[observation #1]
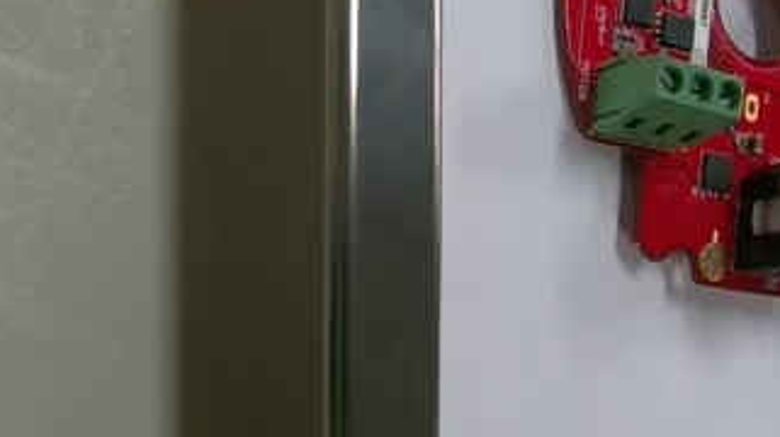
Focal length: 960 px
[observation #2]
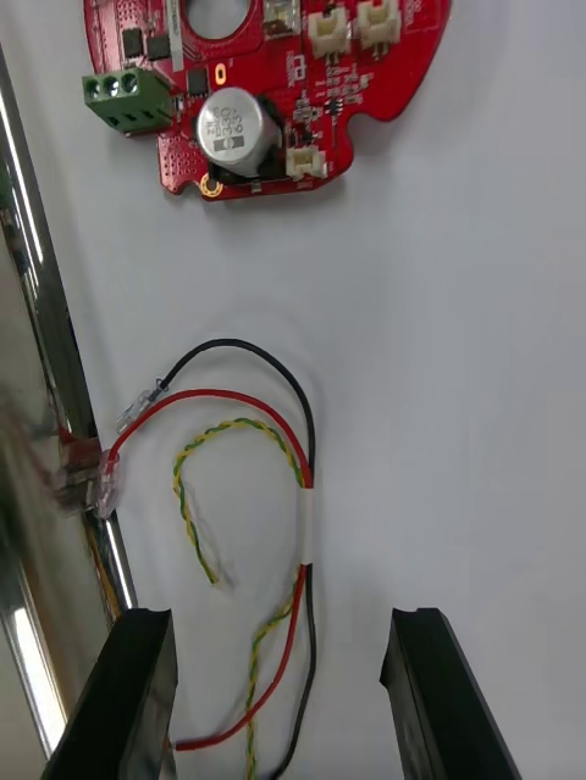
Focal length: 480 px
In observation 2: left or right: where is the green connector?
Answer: left
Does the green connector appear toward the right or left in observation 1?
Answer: right
